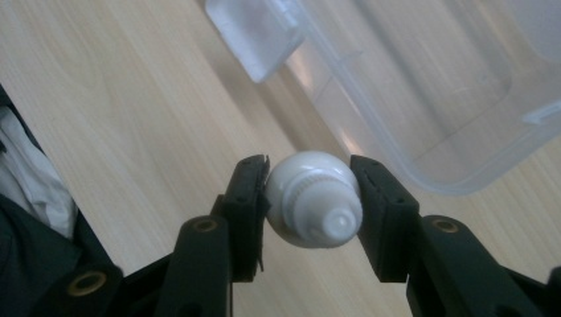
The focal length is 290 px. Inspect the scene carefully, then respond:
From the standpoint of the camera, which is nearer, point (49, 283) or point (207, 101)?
point (207, 101)

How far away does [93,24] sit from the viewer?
9.72 inches

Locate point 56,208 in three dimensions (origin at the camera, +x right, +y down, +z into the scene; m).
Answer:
(-0.242, 0.054, 0.308)

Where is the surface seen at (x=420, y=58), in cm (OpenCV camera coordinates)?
(12.9, -9.2, 26.3)

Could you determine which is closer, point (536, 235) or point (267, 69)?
point (267, 69)

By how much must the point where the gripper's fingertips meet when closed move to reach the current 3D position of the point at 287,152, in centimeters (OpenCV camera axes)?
(-0.2, -1.2, 13.8)

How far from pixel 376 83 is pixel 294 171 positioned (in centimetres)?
20.4

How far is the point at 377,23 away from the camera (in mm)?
262

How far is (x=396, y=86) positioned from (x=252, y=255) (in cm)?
23.5

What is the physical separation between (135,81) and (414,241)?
25.1cm

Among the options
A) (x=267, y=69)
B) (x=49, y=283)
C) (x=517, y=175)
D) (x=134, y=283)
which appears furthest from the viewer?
(x=49, y=283)

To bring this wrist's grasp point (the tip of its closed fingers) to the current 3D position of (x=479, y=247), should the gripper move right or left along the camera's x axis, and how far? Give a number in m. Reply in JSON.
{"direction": "right", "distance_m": 0.034}

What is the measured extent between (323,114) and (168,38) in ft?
0.49

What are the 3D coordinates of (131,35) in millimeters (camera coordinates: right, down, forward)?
(-129, -107, 248)

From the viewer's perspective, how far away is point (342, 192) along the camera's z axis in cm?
7.5

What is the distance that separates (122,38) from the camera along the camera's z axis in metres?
0.25

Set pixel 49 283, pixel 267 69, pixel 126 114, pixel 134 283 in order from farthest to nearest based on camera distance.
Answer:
pixel 49 283 → pixel 126 114 → pixel 267 69 → pixel 134 283

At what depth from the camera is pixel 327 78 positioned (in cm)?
25.7

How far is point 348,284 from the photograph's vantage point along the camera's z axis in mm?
250

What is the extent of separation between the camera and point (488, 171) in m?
0.26

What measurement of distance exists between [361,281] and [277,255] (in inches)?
3.08

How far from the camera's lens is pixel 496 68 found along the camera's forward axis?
0.27 metres

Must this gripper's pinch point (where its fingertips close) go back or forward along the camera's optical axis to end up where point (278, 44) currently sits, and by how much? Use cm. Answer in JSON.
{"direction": "forward", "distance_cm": 6.5}

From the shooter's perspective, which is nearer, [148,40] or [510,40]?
[148,40]

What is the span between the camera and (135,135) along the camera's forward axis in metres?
0.24

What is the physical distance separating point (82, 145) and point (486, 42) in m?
0.37

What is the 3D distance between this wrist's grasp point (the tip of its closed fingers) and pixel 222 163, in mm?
146
